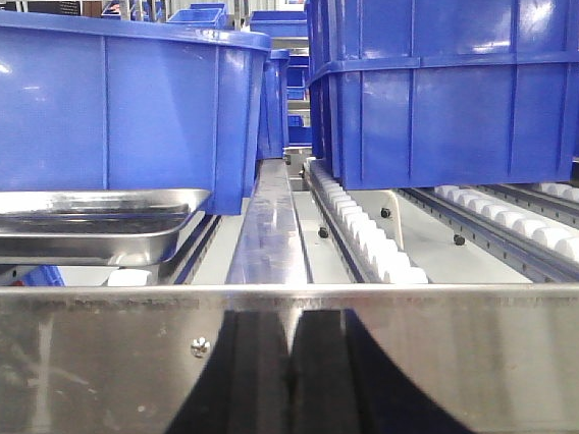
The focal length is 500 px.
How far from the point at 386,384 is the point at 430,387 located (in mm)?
150

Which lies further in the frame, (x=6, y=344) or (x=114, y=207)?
(x=114, y=207)

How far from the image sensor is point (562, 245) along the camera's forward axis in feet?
1.365

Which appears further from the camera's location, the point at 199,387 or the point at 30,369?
the point at 30,369

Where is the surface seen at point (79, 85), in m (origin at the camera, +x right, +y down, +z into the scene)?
(-0.191, -0.120, 0.454)

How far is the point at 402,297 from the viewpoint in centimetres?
22.0

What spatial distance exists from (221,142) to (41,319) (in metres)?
0.298

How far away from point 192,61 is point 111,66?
72 mm

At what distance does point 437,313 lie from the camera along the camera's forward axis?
0.220 metres

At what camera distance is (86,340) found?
0.709 feet

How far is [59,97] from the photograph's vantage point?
0.455 meters

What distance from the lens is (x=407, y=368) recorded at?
0.723ft

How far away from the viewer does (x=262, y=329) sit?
0.337 ft

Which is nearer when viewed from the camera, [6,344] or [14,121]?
[6,344]

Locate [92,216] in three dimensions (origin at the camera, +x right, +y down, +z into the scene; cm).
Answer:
(-17.3, -0.1, 44.0)

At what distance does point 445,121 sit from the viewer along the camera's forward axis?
2.190ft

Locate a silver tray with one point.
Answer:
(69, 225)

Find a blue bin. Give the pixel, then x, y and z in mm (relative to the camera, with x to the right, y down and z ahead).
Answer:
(100, 113), at (-175, -96, 462)

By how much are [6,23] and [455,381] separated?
17.43 inches
